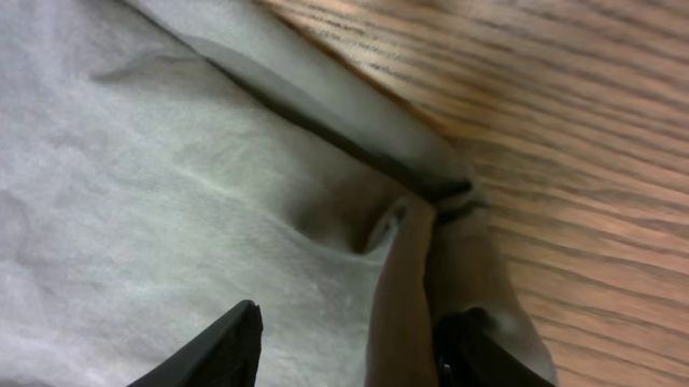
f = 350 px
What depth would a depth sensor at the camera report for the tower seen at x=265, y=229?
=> I can't tell, because I don't see any tower.
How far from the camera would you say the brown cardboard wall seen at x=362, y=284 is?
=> I can't find the brown cardboard wall in this picture.
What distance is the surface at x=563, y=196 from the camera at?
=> About 0.111 meters from the camera.
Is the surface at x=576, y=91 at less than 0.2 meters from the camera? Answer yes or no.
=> Yes.
